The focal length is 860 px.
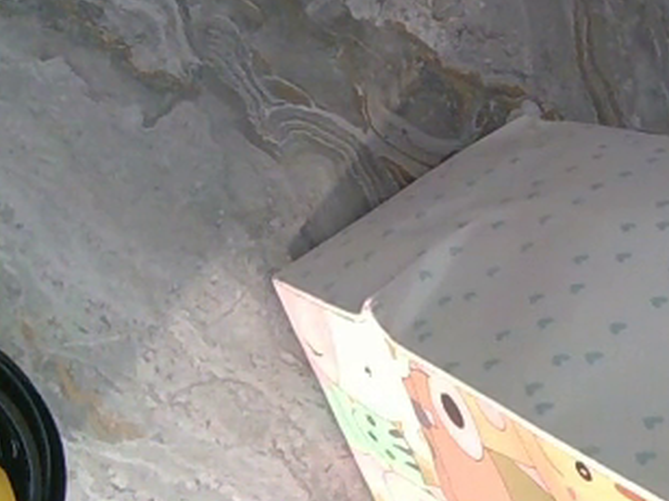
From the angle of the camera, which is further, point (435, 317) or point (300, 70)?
point (300, 70)

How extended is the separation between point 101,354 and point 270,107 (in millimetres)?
84

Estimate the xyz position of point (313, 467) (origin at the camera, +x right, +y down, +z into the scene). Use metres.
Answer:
(-0.006, 0.071, 0.287)

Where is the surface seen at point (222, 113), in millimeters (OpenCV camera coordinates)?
(-32, -39, 246)

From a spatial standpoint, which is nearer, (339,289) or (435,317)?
(435,317)

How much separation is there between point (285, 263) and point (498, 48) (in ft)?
0.34

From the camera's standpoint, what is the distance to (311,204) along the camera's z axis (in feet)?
0.87

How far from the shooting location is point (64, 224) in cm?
23.3

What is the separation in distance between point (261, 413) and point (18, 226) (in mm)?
93

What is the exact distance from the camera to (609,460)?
0.15 metres

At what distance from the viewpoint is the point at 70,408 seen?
24.4 centimetres

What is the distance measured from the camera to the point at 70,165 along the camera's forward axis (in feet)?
0.76

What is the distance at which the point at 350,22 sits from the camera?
25.9cm

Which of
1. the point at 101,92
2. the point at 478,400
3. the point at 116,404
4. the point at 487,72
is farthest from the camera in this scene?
the point at 487,72

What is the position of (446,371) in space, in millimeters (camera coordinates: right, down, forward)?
(24, 26, 185)

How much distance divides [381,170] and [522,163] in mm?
46

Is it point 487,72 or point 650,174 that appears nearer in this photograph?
point 650,174

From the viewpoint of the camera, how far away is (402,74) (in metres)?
0.27

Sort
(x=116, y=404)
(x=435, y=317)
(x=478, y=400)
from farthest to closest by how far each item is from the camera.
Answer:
(x=116, y=404)
(x=435, y=317)
(x=478, y=400)

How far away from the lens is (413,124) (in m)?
0.28

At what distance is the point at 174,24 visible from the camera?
9.23 inches

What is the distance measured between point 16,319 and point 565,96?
0.20 metres

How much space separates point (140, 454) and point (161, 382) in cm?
2.2
